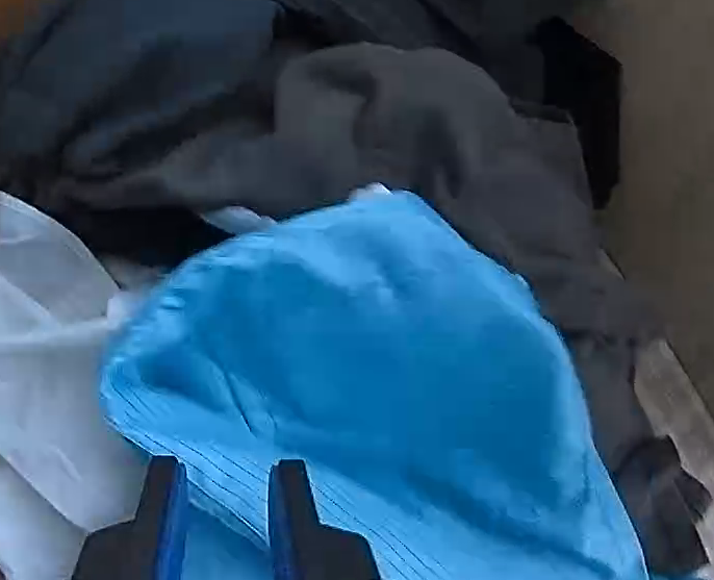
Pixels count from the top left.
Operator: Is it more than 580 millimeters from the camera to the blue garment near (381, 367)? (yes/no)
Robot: no
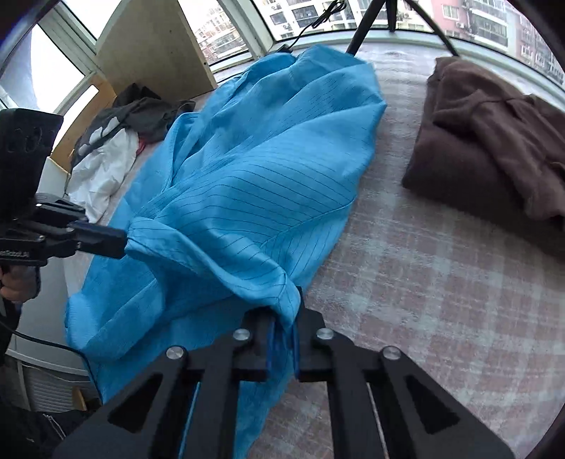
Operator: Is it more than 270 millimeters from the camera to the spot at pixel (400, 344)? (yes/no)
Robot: no
